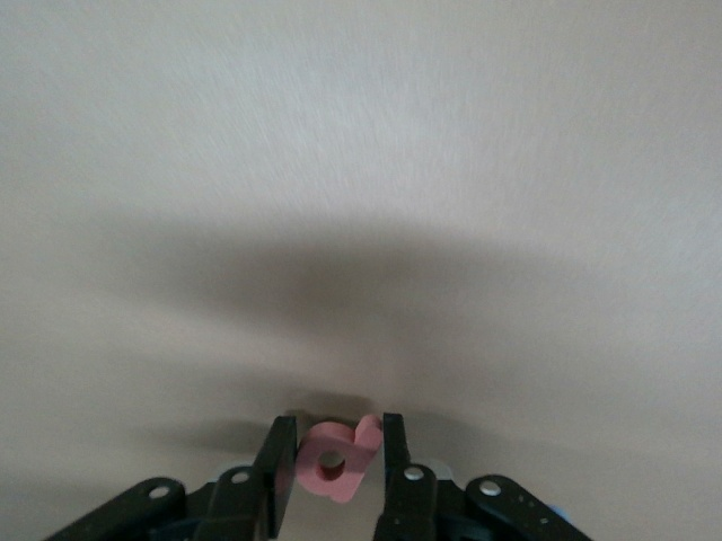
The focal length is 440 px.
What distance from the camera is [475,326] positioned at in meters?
0.162

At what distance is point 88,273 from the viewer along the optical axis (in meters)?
0.151

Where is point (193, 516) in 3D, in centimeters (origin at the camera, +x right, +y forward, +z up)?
(-4.2, 10.7, -6.0)

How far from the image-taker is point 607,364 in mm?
167

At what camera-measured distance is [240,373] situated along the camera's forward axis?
16.1 centimetres

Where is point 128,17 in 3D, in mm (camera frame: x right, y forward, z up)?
(-75, 138, 82)

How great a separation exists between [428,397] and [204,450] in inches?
3.44

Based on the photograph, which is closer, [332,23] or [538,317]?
[332,23]

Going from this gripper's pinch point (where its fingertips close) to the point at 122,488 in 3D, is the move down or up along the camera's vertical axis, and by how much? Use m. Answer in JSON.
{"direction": "down", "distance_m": 0.020}

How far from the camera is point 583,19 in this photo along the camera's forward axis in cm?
14.4

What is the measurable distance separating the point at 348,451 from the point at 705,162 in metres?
0.164

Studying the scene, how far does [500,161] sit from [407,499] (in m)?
0.111

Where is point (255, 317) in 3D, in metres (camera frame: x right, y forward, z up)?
(-0.039, 0.157, -0.015)

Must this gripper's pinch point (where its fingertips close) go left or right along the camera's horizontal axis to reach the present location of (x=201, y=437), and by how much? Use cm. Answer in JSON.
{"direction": "left", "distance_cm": 5.1}

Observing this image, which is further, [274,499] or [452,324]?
[452,324]

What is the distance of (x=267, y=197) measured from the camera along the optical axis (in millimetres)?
150

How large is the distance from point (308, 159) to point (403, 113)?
36mm

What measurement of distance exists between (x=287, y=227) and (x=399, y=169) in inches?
1.72

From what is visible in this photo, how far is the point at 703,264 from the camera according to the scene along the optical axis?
6.36 inches

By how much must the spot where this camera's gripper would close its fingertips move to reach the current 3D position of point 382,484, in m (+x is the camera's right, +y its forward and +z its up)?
(0.018, 0.007, -0.020)

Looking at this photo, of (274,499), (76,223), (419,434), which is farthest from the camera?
(419,434)

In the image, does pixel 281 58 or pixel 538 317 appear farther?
pixel 538 317

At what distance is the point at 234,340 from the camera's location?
0.158m

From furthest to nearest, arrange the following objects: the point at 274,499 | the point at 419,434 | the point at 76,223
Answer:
the point at 419,434 → the point at 76,223 → the point at 274,499

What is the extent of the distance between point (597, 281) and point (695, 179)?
49 mm

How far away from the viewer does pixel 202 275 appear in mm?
154

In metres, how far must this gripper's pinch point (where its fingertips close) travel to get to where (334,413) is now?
0.010
